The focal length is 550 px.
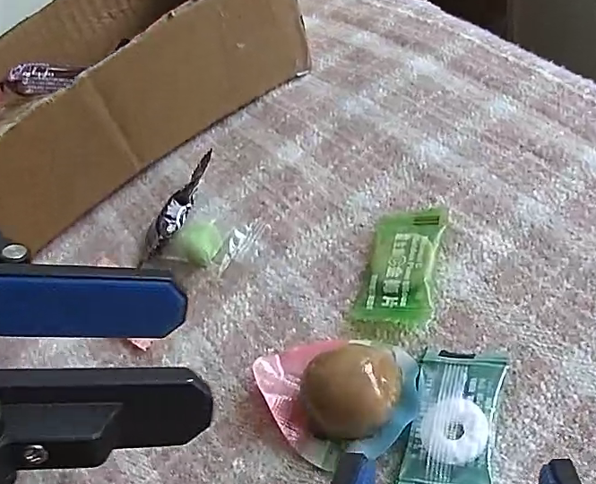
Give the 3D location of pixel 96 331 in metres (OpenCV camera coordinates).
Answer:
(-0.053, 0.020, 0.135)

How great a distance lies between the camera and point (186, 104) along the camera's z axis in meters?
0.249

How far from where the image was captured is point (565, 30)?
648mm

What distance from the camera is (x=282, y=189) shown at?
8.65 inches

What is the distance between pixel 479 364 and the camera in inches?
5.64

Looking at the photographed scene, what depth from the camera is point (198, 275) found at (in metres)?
0.205

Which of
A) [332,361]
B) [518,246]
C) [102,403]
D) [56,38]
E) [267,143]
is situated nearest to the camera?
[102,403]

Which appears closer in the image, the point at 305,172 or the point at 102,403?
the point at 102,403

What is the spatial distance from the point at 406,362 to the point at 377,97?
132 mm

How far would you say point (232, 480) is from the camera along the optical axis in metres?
0.149

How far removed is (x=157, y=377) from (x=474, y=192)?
13.2 cm

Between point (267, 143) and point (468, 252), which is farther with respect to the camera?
point (267, 143)

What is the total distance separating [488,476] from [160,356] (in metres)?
0.116

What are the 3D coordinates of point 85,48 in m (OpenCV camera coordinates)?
(-0.156, -0.137, 0.353)

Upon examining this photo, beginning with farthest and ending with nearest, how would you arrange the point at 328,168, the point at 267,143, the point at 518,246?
the point at 267,143 → the point at 328,168 → the point at 518,246

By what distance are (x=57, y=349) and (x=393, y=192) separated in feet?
0.472

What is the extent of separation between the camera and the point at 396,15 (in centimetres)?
28.5

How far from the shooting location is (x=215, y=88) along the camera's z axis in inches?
9.90

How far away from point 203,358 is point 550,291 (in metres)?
0.114

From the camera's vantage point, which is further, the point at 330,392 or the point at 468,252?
the point at 468,252

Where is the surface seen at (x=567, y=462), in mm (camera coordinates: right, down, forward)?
(53, 44, 95)

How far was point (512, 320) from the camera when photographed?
0.504 ft

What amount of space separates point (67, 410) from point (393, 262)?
0.111 m
